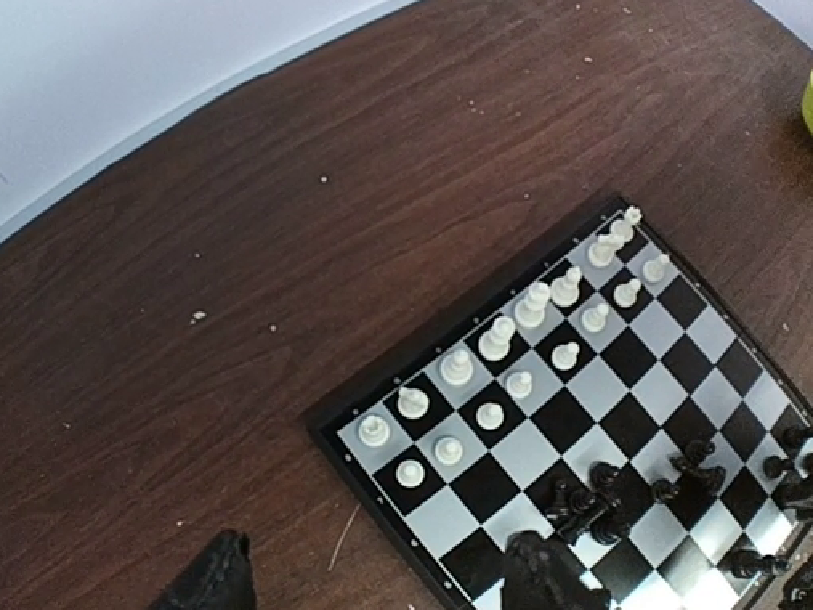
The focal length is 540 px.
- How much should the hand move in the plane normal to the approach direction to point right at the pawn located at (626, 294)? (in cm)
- Go 16.6 centimeters right and 6.1 centimeters down.
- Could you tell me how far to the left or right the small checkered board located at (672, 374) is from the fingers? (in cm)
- Looks like 19.4 centimeters right.
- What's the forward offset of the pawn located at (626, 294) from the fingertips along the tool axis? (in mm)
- It's 239 millimeters.
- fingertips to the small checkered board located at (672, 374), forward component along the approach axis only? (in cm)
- The small checkered board located at (672, 374): 20.0 centimeters.
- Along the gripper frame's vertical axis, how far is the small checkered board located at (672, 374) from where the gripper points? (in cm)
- Move the gripper 10.1 centimeters down.
